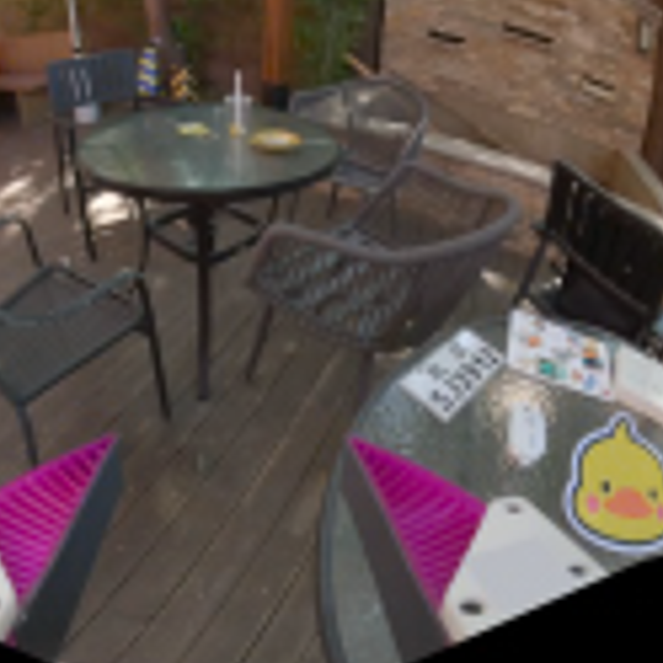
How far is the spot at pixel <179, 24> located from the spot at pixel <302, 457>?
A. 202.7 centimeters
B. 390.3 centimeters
B
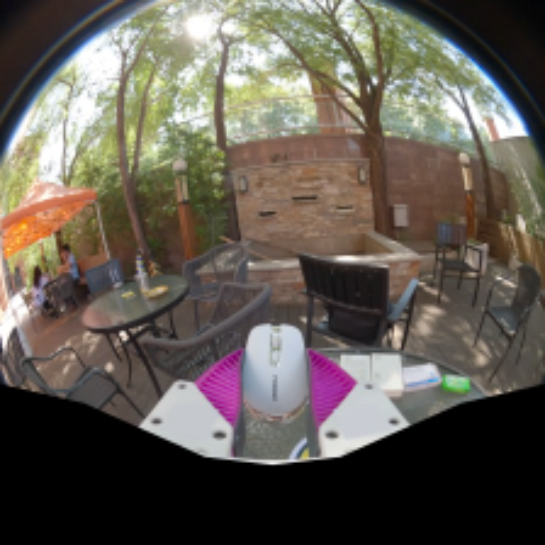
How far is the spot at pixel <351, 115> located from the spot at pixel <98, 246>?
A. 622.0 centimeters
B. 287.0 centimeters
A
